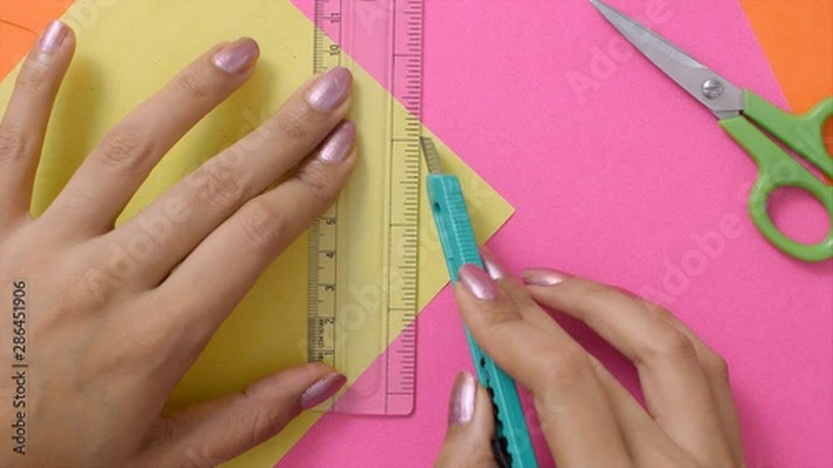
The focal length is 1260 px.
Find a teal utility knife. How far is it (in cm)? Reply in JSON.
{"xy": [485, 368], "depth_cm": 36.7}
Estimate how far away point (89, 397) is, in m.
0.371
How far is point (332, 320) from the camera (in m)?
0.406
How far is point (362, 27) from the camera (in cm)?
40.2
